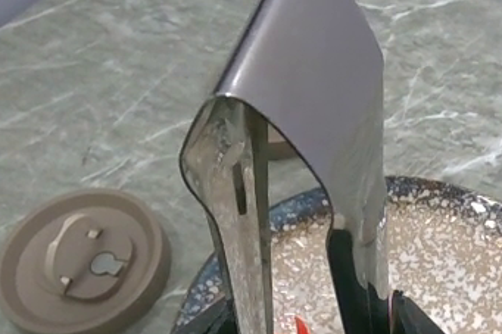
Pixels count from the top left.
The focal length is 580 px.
- For the speckled plate near (493, 278) to end up at the round tan lid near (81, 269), does it shift right or left?
A) right
B) left
- B)
- Is the round tan lid broader than 20 cm?
A) No
B) Yes
- A)
